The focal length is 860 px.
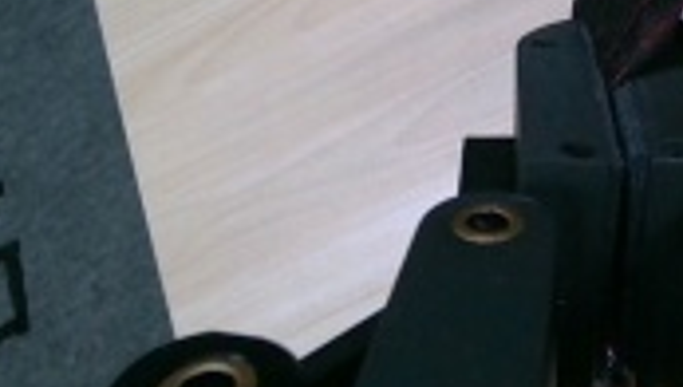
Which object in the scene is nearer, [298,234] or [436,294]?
[436,294]

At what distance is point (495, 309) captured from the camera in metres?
0.07

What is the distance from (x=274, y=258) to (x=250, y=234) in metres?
0.01

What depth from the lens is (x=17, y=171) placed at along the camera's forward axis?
1.22m

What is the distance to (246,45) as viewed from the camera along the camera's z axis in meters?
0.37

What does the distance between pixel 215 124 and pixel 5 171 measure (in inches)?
37.22

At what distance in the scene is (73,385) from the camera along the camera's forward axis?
1.10m

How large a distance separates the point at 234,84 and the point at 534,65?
272 mm

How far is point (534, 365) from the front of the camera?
0.06m

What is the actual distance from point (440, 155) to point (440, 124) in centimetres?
1.3

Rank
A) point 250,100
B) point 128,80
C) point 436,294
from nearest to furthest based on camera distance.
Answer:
point 436,294 → point 250,100 → point 128,80

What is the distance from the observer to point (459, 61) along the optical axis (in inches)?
12.99

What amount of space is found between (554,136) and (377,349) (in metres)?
0.03

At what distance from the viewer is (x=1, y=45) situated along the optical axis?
4.261 ft

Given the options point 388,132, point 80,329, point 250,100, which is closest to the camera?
point 388,132

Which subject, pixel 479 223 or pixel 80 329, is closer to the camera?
pixel 479 223

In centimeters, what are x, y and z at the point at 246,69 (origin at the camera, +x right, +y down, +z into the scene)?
(-3.7, -5.2, 36.6)

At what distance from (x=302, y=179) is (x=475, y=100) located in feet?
0.24

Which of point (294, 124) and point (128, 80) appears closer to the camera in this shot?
point (294, 124)

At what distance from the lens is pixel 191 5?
386 mm

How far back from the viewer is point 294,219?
338 mm

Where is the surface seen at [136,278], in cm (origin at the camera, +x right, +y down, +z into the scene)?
(-23.2, 9.6, 110.4)

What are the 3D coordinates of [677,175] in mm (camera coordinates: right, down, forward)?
(33, -1, 80)
